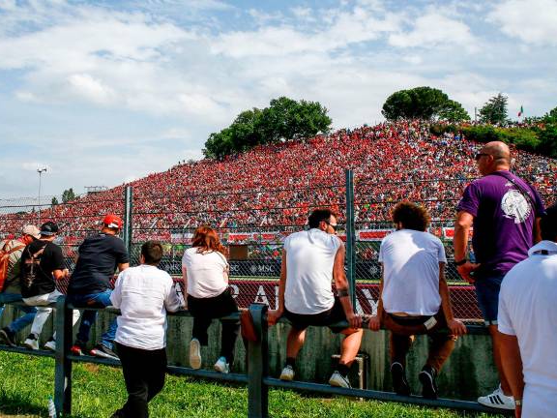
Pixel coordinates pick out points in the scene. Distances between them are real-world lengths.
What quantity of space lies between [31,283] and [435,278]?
4658 mm

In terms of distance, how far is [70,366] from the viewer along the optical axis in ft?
19.3

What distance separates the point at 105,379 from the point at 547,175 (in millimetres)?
6353

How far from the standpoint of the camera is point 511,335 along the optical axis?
2.81 meters

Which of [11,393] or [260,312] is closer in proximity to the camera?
[260,312]

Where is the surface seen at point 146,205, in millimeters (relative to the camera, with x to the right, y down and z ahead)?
(-2952, -76, 13199)

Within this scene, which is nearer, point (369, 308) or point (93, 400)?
point (93, 400)

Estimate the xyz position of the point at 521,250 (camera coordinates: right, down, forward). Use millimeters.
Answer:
(1626, 275, 4057)

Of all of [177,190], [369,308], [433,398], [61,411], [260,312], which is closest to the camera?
[433,398]

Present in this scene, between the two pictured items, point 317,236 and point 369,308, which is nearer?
point 317,236

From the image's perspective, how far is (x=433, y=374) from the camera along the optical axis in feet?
13.0

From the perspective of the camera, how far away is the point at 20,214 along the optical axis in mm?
12051

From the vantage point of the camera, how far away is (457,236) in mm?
4154

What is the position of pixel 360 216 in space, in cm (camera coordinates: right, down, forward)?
(123, 11, 905)

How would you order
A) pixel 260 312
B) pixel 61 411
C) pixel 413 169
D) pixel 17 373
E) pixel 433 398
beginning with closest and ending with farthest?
pixel 433 398, pixel 260 312, pixel 61 411, pixel 17 373, pixel 413 169

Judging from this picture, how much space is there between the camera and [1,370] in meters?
8.09

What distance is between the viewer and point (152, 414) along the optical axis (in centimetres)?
603

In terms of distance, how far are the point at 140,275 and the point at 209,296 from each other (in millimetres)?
814

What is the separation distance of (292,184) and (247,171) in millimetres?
11454

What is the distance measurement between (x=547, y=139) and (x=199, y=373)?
53773 mm

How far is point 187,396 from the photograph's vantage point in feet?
22.4

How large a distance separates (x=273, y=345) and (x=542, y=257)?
5478 millimetres

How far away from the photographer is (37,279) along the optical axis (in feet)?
22.1
